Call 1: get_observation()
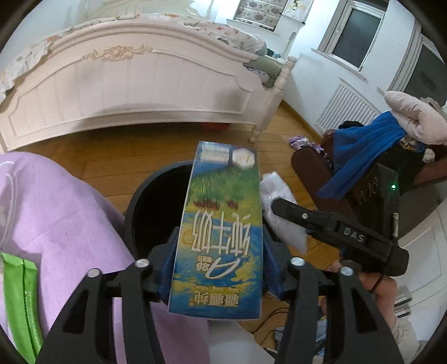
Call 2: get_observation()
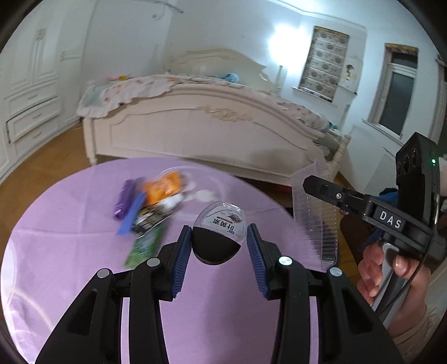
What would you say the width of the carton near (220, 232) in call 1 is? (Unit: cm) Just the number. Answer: 5.1
